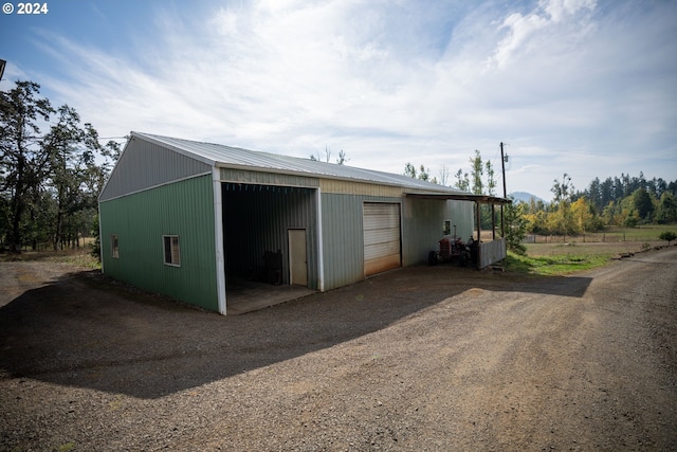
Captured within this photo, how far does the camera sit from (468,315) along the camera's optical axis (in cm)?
739

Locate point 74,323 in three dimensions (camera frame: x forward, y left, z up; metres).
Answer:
(7.70, 6.53, -2.41)

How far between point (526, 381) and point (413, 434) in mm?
2067

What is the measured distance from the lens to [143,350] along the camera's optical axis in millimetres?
5805

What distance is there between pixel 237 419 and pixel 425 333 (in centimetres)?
394

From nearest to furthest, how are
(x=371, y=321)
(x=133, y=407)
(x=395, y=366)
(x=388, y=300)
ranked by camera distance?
(x=133, y=407), (x=395, y=366), (x=371, y=321), (x=388, y=300)

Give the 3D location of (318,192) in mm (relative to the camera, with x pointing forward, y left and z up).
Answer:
(10516, 661, 1144)

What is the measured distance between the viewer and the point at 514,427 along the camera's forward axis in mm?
3316

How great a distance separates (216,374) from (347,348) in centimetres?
222

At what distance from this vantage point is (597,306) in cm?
785

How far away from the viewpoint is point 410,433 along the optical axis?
3.25 meters

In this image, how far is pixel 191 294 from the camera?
9.46m

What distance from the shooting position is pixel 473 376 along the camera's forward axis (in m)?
4.45

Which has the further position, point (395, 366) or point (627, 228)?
point (627, 228)

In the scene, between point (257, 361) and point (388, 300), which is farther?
point (388, 300)

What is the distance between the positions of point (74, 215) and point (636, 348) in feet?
144

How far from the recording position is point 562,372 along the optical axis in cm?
449

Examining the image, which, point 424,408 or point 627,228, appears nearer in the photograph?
point 424,408

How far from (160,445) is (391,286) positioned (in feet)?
28.4

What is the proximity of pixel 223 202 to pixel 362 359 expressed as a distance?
11059 mm

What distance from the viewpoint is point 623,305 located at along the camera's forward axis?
7.89m

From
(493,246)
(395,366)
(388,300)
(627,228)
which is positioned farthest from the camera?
(627,228)

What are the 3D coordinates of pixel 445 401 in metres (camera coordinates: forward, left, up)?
(3.82, -1.32, -2.16)
